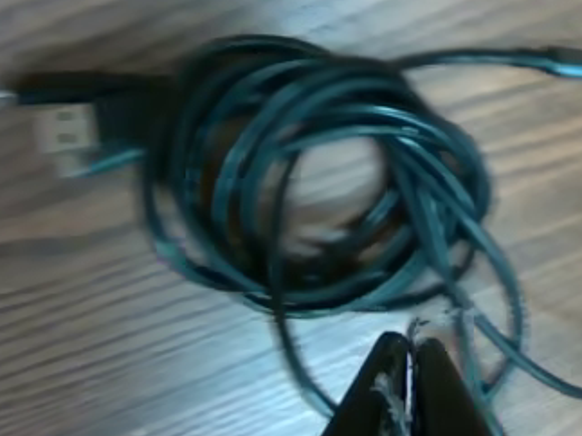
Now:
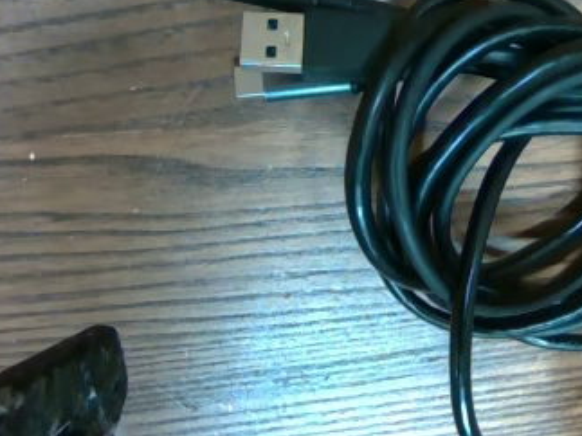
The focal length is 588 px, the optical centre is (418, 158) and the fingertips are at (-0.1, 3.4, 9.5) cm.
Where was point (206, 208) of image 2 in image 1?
[67, 272]
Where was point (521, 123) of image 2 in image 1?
[285, 145]
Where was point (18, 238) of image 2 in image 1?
out of view
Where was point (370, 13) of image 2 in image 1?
[144, 87]
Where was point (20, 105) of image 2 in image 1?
out of view
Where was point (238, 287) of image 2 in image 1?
[115, 329]
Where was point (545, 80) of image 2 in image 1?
[282, 109]
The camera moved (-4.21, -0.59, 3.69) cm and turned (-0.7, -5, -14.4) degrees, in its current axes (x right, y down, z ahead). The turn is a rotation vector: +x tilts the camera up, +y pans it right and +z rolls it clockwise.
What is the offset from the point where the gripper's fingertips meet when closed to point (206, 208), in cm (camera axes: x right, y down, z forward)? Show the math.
Same point in image 1: (67, 272)
Lens distortion: small
With the camera's turn undone = (67, 272) rotated by (0.7, 5, 14.4) degrees = (118, 179)
Parallax in x = 118 - 206 = -88 px
Pixels from centre = 118 - 418 = -300 px
Depth = (focal length · move right - pixels from centre · move ahead) / parallax = (588 · (-4.21) - (-300) · 3.69) / (-88) = (-2475.48 - (-1107)) / (-88) = -1368.48 / (-88) = 15.6 cm
Right of the camera = (x - centre x) · depth / focal length = (206 - 418) · 15.6 / 588 = -5.6 cm
Down from the camera = (y - centre y) · depth / focal length = (208 - 158) · 15.6 / 588 = 1.3 cm
Offset = (right, down, depth) - fingertips = (-5.6, 1.3, 15.6) - (-0.1, 3.4, 9.5) = (-5.5, -2.1, 6.1) cm
Is that point where the fingertips would close? no
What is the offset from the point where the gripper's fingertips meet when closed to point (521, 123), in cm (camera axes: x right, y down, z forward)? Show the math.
Same point in image 1: (285, 145)
Lens distortion: small
With the camera's turn undone = (285, 145) rotated by (0.7, 5, 14.4) degrees = (346, 112)
Parallax in x = 346 - 521 = -175 px
Pixels from centre = 346 - 418 = -72 px
Depth = (focal length · move right - pixels from centre · move ahead) / parallax = (588 · (-4.21) - (-72) · 3.69) / (-175) = (-2475.48 - (-265.68)) / (-175) = -2209.8 / (-175) = 12.6 cm
Right of the camera = (x - centre x) · depth / focal length = (521 - 418) · 12.6 / 588 = 2.2 cm
Down from the camera = (y - centre y) · depth / focal length = (123 - 158) · 12.6 / 588 = -0.8 cm
Offset = (right, down, depth) - fingertips = (2.2, -0.8, 12.6) - (-0.1, 3.4, 9.5) = (2.3, -4.2, 3.1) cm
Is that point where the fingertips would close? no
